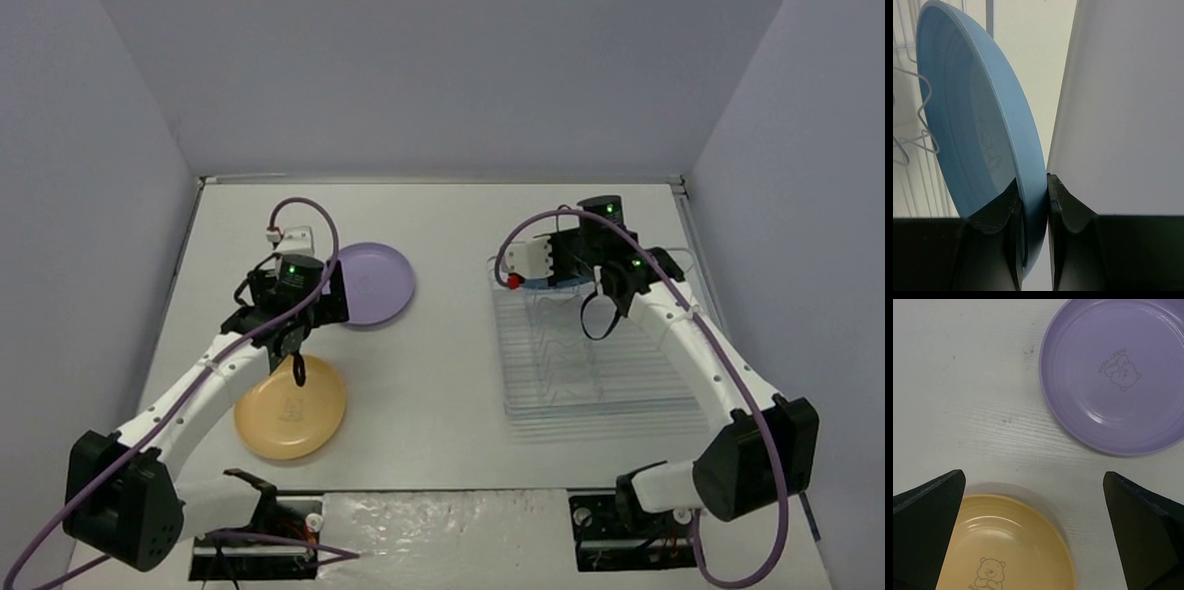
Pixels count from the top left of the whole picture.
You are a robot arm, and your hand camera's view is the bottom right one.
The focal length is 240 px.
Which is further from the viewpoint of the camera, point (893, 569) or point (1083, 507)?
point (1083, 507)

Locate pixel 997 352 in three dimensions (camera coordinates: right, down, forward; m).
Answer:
(-0.049, -0.111, 0.287)

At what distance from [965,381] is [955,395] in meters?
0.02

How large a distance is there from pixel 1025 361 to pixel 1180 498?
0.802ft

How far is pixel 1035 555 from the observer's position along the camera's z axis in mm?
269

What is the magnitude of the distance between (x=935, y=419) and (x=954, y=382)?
0.05 m

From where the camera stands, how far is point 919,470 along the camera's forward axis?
0.28m

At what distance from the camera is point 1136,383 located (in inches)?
10.92

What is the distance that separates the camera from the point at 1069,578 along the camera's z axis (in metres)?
0.26

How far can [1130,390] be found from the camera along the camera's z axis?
27.7 cm

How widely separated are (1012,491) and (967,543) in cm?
8.0

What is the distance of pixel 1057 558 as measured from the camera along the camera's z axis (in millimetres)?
263

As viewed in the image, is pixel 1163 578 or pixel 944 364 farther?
pixel 944 364

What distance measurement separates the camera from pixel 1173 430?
26.8cm

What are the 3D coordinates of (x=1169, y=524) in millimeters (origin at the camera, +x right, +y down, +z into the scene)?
(41, 25, 73)

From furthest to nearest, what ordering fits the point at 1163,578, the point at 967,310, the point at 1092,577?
the point at 967,310, the point at 1092,577, the point at 1163,578

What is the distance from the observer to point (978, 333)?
289 millimetres
